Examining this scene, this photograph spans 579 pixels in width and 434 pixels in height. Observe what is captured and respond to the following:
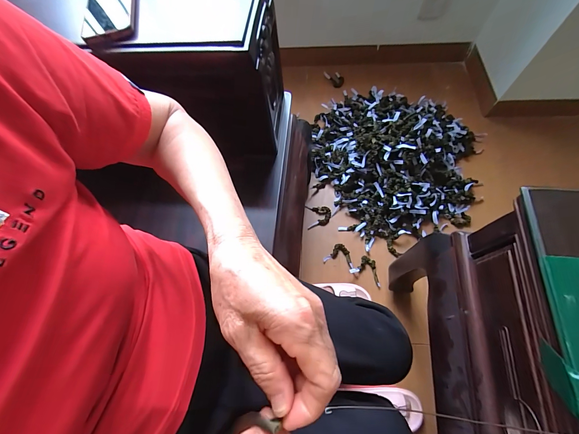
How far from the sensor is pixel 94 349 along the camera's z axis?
0.619 feet

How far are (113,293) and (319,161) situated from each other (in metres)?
0.90

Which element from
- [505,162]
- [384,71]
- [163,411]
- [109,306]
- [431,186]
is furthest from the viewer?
[384,71]

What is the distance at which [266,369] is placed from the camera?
0.17 metres

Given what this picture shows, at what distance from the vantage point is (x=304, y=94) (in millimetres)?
1270

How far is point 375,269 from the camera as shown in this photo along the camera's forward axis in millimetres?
881

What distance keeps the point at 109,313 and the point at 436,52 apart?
140.3 centimetres

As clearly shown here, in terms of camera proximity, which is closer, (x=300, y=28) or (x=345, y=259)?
(x=345, y=259)

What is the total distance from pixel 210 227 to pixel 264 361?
0.339 feet

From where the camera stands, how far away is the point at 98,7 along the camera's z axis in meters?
1.05

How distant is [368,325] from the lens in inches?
16.62

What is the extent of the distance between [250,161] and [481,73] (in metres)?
1.03

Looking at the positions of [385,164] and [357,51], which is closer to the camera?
[385,164]

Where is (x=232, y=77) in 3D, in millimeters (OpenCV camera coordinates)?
(-94, -229, 433)

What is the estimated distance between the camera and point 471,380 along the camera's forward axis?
1.329 feet

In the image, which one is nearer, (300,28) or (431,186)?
(431,186)

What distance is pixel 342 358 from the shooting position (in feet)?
1.27

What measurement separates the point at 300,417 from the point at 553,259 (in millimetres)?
328

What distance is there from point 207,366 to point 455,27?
4.709 ft

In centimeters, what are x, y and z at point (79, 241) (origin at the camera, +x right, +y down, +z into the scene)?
(-14.7, 1.7, 18.6)

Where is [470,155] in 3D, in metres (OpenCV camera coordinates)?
(0.684, -0.233, 1.002)

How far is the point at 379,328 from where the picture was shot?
1.372 feet

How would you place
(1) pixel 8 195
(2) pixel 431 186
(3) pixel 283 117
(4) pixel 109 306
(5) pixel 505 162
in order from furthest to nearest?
(5) pixel 505 162, (2) pixel 431 186, (3) pixel 283 117, (4) pixel 109 306, (1) pixel 8 195
